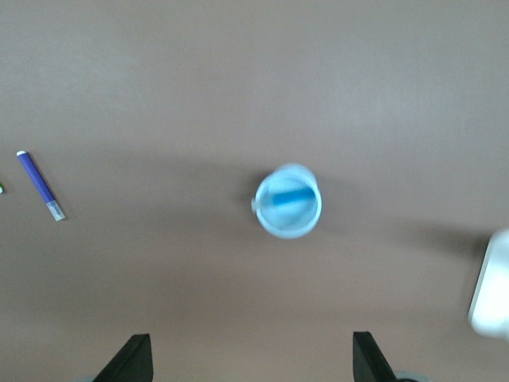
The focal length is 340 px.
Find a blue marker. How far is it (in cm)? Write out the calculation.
Position in the image: (24, 156)
Opposite edges: (21, 151), (61, 219)
Size in the image = √((61 − 21)² + (219 − 151)²) = 79 px
Actual size ≈ 13.3 cm
Depth = focal length × actual size ÷ size in the image = 340 × 13.3 ÷ 79 = 57.2 cm
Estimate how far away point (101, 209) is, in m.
0.60
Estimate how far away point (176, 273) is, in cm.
61.5
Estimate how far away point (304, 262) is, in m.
0.58
